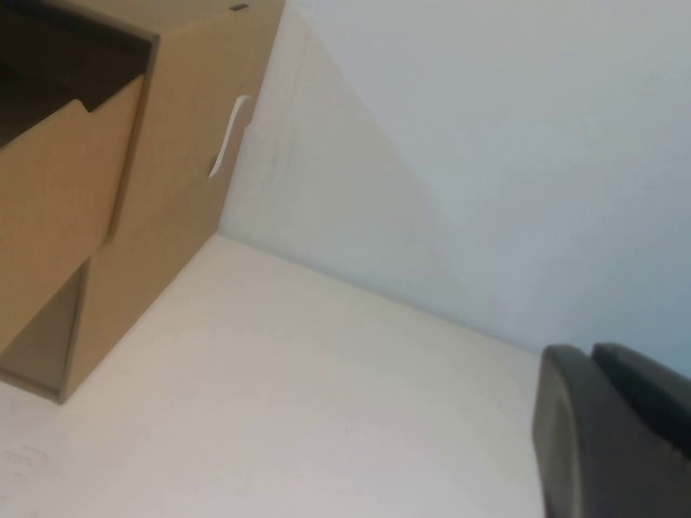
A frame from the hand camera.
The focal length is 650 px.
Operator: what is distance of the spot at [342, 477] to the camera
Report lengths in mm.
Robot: Around 535 millimetres.
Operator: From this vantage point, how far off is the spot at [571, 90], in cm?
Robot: Around 68.5 centimetres.
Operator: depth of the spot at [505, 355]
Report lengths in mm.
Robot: Around 802 millimetres.
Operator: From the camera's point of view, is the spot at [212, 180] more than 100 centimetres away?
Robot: No.
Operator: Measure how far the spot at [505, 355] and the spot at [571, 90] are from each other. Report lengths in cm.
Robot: Around 31.9 centimetres.
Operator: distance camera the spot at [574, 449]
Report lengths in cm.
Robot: Around 8.9 centimetres.
